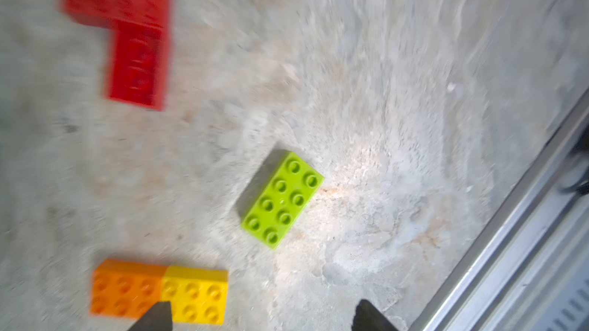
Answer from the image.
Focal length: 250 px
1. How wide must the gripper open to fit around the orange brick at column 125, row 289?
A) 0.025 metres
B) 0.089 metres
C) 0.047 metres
C
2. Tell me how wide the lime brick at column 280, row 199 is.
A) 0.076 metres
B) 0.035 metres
B
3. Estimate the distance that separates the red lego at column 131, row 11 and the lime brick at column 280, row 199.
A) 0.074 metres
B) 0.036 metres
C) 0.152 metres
C
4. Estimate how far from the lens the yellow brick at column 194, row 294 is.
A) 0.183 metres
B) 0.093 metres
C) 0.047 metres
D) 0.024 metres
A
